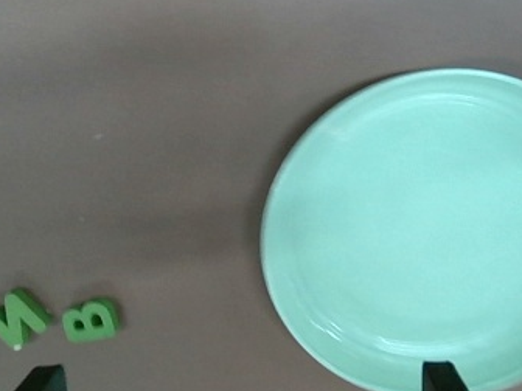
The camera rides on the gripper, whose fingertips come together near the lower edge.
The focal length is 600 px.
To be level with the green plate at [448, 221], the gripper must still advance 18.6 centimeters.
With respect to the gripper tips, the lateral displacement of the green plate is 10.7 centimeters to the right.
